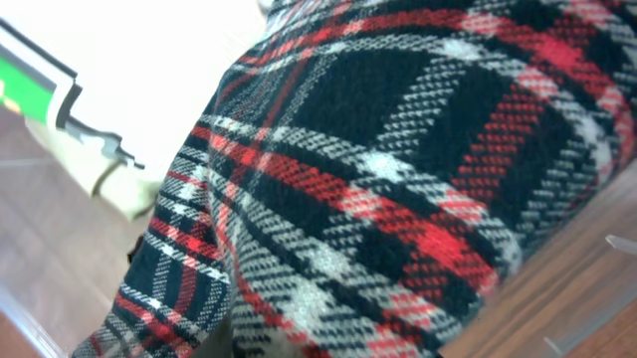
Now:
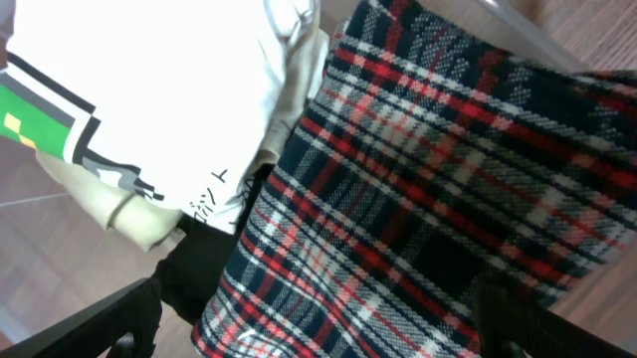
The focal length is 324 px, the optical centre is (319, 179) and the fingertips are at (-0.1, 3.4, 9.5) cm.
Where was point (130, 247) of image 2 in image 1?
[116, 217]
